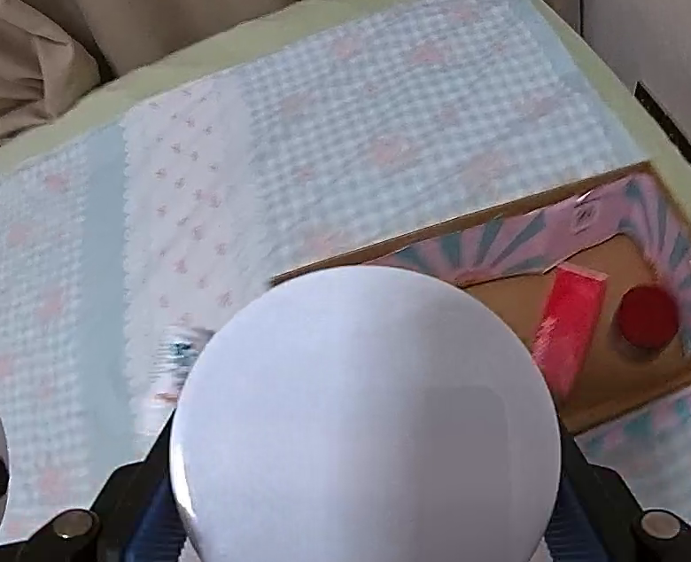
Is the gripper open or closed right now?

Can't tell; its tips aren't clearly visible

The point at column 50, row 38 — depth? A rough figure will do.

66cm

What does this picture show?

A smooth white dome with black hardware on either side fills the foreground, above a pastel checked and floral cloth with an open cardboard box holding a flat red item and a round dark red one.

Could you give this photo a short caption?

Cardboard box on a patterned tablecloth

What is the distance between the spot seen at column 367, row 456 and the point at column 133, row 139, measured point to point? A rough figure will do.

67cm

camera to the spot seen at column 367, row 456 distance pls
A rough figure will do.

8cm

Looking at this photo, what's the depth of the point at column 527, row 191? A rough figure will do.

48cm

